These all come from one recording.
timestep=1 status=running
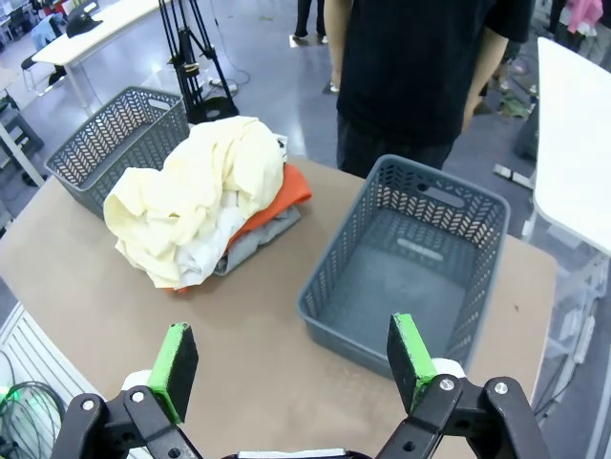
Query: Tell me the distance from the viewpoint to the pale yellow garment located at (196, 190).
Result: Roughly 48cm.
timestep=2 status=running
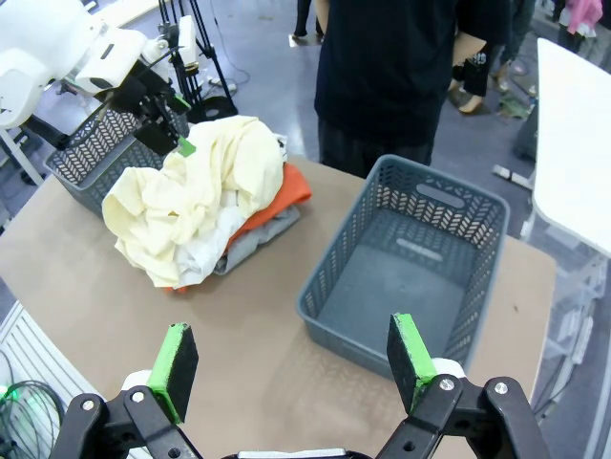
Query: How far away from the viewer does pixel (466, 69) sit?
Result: Roughly 199cm.
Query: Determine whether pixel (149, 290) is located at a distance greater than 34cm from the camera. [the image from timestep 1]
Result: Yes.
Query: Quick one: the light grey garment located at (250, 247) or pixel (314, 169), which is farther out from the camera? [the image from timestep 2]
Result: Pixel (314, 169).
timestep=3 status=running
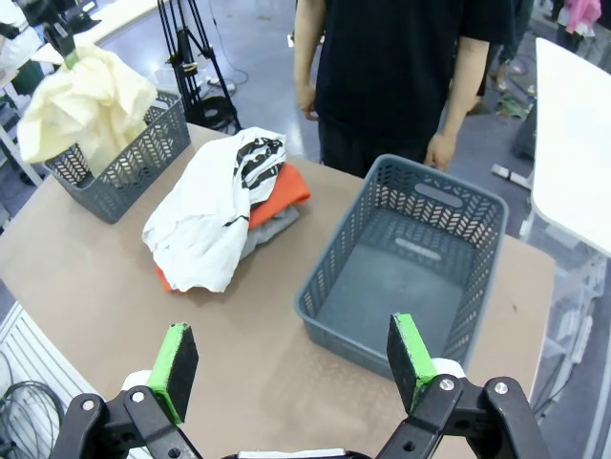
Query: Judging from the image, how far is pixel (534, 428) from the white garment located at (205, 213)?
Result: Roughly 51cm.
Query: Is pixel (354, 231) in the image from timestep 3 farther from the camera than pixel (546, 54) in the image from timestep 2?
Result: No.
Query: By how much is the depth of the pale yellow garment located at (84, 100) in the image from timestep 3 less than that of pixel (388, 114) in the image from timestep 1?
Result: 31cm.
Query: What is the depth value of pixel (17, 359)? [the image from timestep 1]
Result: Roughly 64cm.
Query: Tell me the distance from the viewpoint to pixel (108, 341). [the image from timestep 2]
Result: Roughly 52cm.
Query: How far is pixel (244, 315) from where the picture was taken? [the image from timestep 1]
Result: Roughly 54cm.
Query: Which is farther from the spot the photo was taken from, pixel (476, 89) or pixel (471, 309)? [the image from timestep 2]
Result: Pixel (476, 89).
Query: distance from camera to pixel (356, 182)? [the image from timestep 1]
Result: Roughly 67cm.
